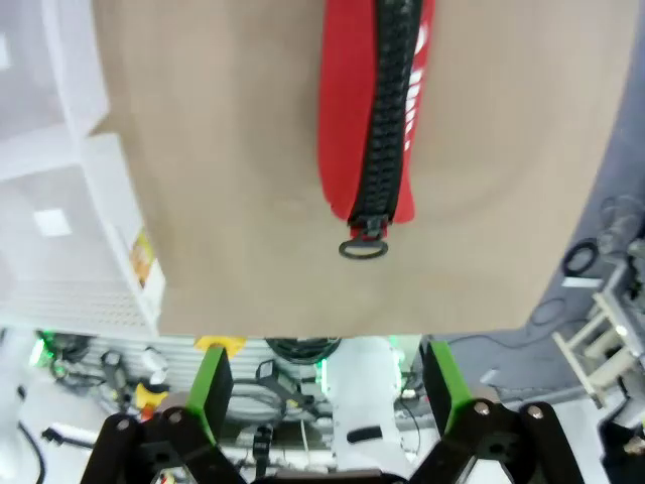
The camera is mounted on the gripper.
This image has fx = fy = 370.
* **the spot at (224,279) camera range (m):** 0.406
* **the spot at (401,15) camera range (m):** 0.154
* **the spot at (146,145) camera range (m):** 0.298
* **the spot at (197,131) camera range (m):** 0.294
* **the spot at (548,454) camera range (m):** 0.069
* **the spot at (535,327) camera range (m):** 1.984
